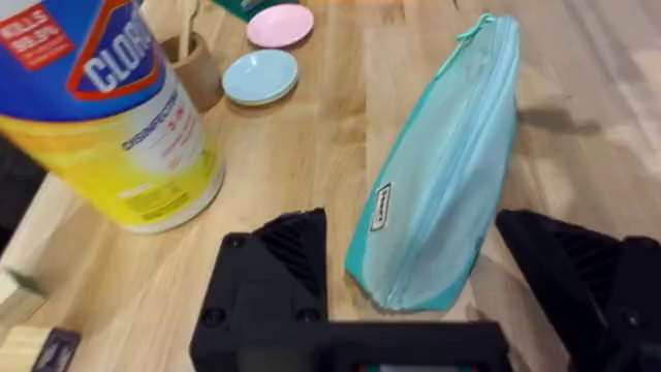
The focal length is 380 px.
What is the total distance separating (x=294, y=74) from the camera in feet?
1.252

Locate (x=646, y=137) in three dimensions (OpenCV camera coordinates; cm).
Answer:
(25.6, -4.2, 30.3)

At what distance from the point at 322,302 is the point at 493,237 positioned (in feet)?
0.595

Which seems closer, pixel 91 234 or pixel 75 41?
pixel 75 41

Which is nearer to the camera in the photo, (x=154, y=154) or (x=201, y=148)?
(x=154, y=154)

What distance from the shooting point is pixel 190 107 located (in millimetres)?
281

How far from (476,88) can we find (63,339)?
32.1 cm

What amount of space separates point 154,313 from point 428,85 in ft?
0.959

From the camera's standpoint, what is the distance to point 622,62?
351 millimetres

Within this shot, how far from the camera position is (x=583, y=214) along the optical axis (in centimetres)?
27.4

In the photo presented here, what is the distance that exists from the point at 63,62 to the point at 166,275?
0.167m

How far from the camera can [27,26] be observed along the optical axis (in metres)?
0.171

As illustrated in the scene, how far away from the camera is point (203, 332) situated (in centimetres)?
12.8

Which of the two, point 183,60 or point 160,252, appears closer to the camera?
point 160,252

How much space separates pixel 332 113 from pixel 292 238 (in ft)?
0.708

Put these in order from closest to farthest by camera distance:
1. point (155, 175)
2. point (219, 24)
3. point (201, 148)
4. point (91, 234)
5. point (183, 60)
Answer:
point (155, 175)
point (201, 148)
point (91, 234)
point (183, 60)
point (219, 24)

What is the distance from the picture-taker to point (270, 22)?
0.451 m

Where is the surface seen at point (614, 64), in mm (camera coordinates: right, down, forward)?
(267, -117, 351)

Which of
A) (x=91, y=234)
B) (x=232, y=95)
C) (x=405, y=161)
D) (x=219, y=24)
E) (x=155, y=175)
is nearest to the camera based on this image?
(x=405, y=161)

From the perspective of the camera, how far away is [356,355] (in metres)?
0.113

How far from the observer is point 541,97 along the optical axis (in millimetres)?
340

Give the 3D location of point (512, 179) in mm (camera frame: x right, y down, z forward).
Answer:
(147, -8, 298)

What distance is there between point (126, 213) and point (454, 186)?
0.235 metres
